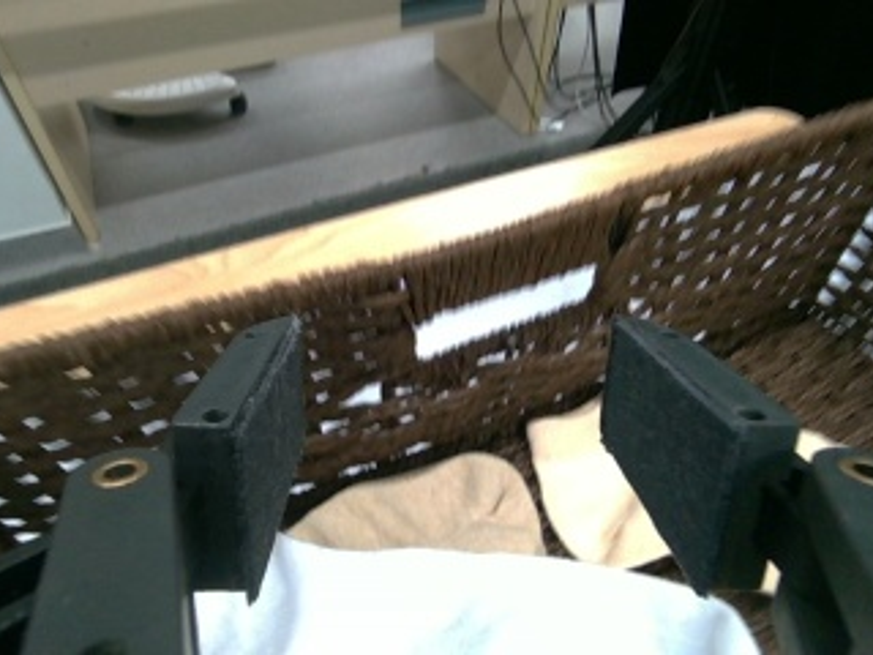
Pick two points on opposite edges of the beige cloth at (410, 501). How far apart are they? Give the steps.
Physical span ≈ 7.9 cm
Opposite edges: (329, 500), (533, 504)
Apparent span = √((533 - 329)² + (504 - 500)²) = 204 px
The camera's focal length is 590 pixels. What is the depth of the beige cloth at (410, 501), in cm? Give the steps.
Distance from the camera = focal length · physical span / apparent span = 590 · 7.9 / 204 = 22.8 cm
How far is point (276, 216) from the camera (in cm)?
141.2
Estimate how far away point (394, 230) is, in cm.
38.3
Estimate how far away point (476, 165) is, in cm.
153.0
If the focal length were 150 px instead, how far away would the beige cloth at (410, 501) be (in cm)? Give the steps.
Distance from the camera = focal length · physical span / apparent span = 150 · 7.9 / 204 = 5.8 cm
